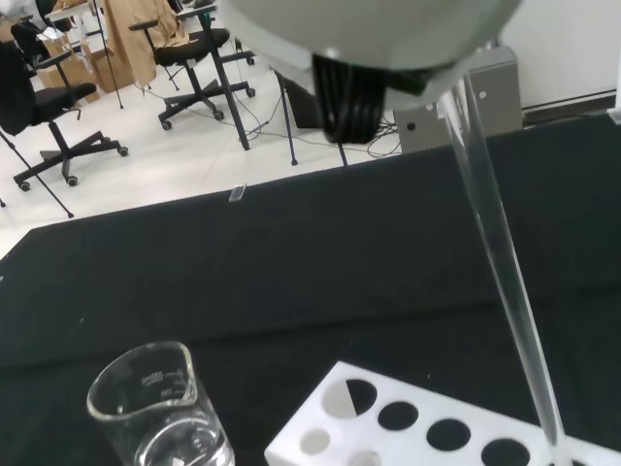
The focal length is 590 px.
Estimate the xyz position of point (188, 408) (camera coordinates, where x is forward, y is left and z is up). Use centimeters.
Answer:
(36.7, 7.7, -10.7)

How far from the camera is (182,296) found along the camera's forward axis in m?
0.641

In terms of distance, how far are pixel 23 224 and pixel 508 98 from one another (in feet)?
8.138

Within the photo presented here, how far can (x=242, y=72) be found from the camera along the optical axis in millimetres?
4630

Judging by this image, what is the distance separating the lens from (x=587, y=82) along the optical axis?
92.27 inches

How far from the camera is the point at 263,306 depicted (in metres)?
0.586

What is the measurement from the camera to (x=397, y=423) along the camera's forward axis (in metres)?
0.325

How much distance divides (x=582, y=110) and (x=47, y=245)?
2185 mm

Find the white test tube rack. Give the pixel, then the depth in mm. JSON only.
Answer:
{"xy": [408, 432], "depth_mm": 302}

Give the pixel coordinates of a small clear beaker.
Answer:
(160,412)

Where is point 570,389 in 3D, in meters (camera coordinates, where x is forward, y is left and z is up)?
(0.409, -0.175, -0.107)

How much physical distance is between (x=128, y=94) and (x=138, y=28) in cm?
157.1

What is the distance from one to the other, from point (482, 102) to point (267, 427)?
190.8cm

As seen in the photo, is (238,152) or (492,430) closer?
(492,430)

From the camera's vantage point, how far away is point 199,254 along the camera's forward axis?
715mm

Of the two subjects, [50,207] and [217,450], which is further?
[50,207]

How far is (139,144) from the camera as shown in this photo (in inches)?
149.60

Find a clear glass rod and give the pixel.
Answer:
[501,252]

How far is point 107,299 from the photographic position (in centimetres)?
67.8

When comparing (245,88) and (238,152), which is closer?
(238,152)
